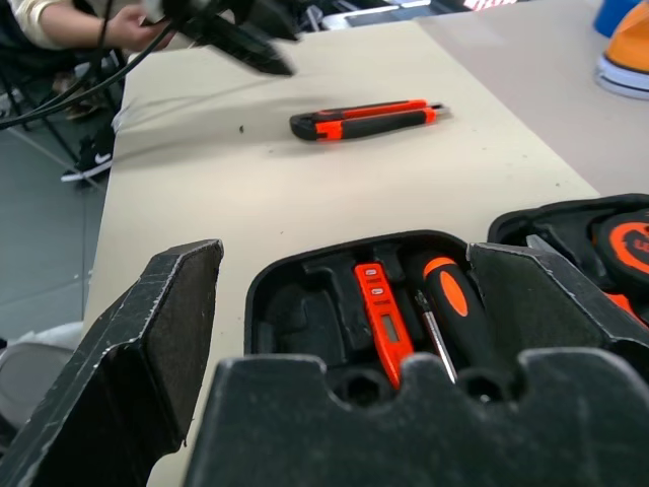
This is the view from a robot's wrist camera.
1. between the point at (418, 307) and the point at (597, 294) which is further from camera
The point at (418, 307).
2. Which is nearer in depth, the point at (331, 127) or the point at (471, 307)?
The point at (471, 307).
3. Looking at this photo, what's the depth of the point at (448, 308)?
~22.2 cm.
4. Along the viewing direction, how far away is the point at (264, 284)?
~23.5 cm.
5. I want to know how far the point at (303, 334) is from the camera.
~23.4 cm.
6. How far is the point at (418, 307) located from the point at (264, 284)?
~9.0 cm.
